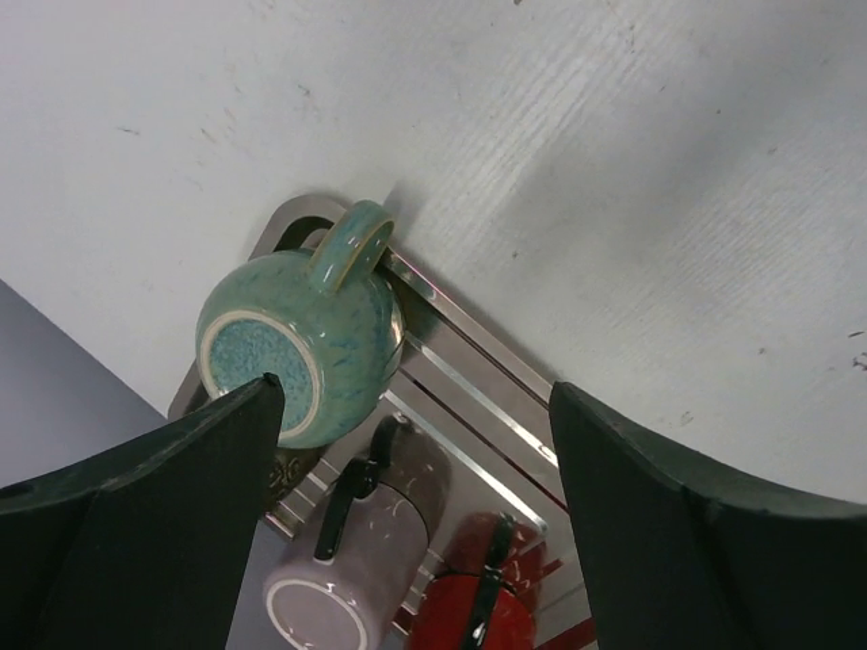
Suppose the red mug @ (474, 603) gets carried past the upside-down teal mug @ (305, 345) to its far side. Would it go left or right across the image?
=> Left
Between the upside-down teal mug @ (305, 345) and the red mug @ (474, 603), which would min() with key set to pixel x return, the red mug @ (474, 603) or the upside-down teal mug @ (305, 345)?
=> The upside-down teal mug
